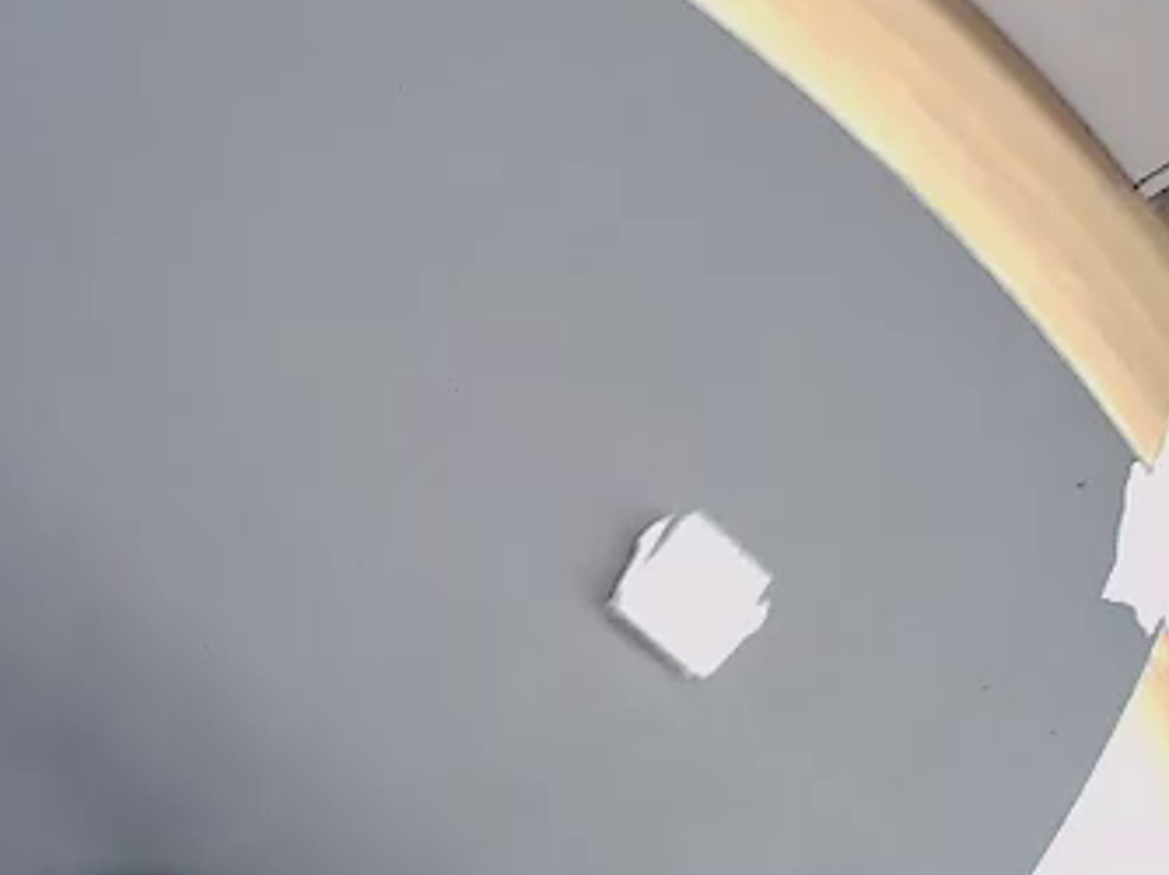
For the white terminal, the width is 3.0 centimeters.
